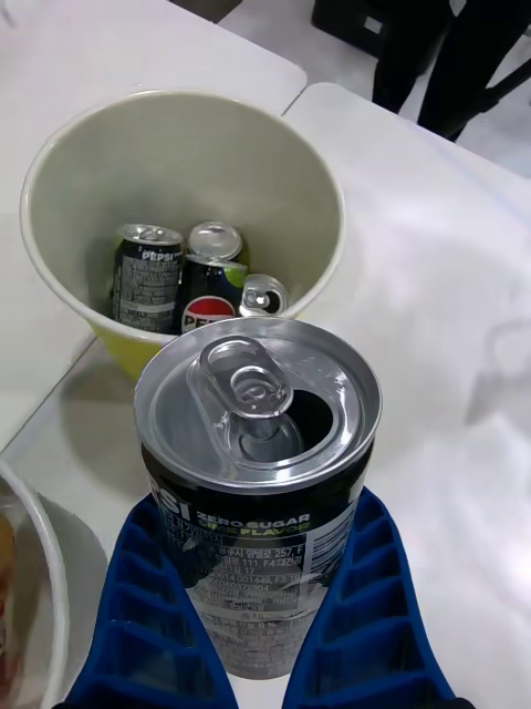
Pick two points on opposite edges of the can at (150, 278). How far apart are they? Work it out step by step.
True size ≈ 4.8 cm
Endpoints: (114, 275), (178, 281)
Size in pixels = √((178 - 114)² + (281 - 275)²) = 64 px
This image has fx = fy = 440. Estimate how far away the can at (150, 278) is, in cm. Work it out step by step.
Distance from the camera = focal length × true size / size in pixels = 440 × 4.8 / 64 = 33.0 cm
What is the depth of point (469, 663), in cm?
39.9
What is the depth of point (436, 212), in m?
0.607
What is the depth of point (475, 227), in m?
0.606
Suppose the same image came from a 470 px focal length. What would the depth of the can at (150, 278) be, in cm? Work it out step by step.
Distance from the camera = focal length × true size / size in pixels = 470 × 4.8 / 64 = 35.2 cm
